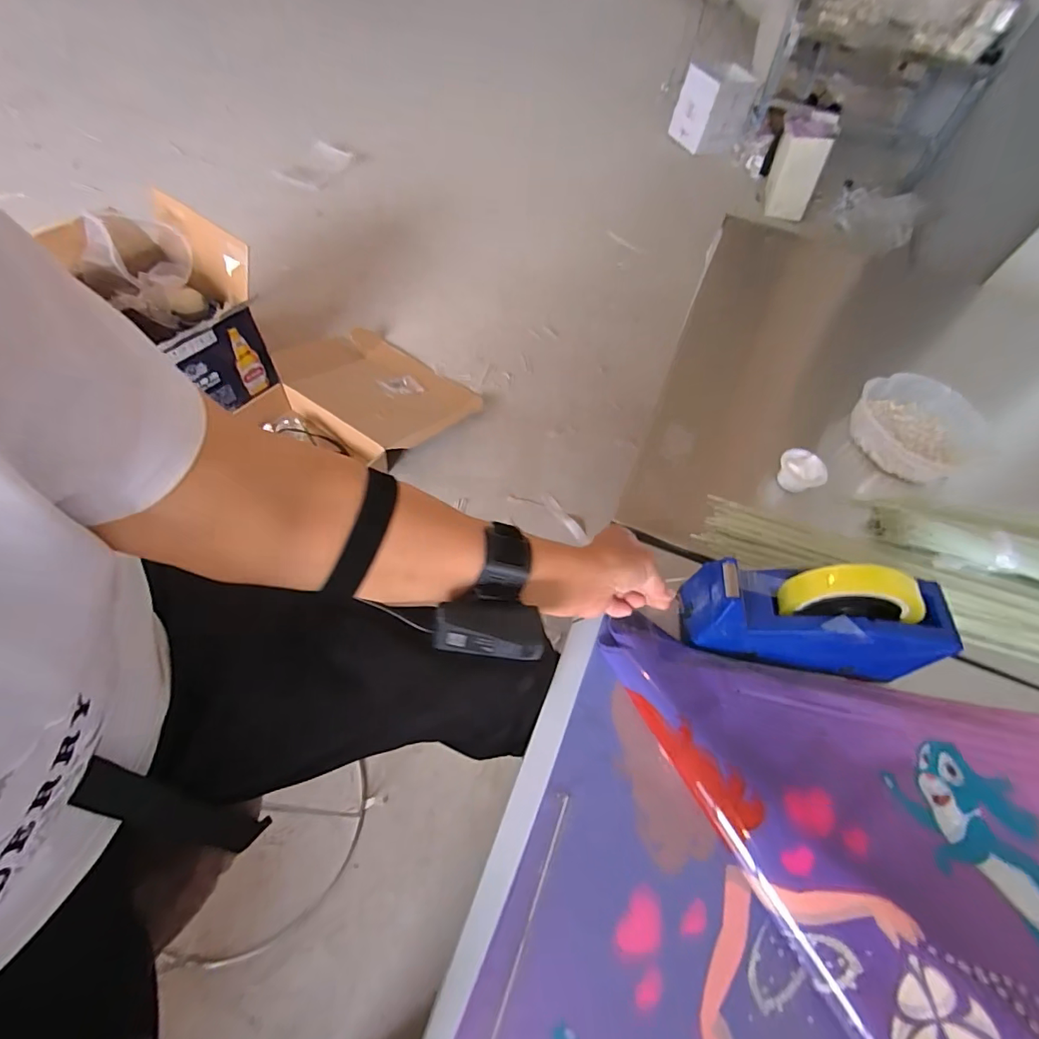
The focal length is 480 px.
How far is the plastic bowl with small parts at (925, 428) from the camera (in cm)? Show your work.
Edges: (848, 426), (984, 426)
Real span ≈ 18.0 cm
Apparent span = 984 − 848 = 136 px
Depth = focal length × real span ÷ apparent span = 480 × 18.0 ÷ 136 = 63.5 cm
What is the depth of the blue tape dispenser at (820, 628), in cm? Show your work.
Edges: (678, 615), (957, 629)
Real span ≈ 25.1 cm
Apparent span = √((957 − 678)² + (629 − 615)²) = 279 px
Depth = focal length × real span ÷ apparent span = 480 × 25.1 ÷ 279 = 43.2 cm
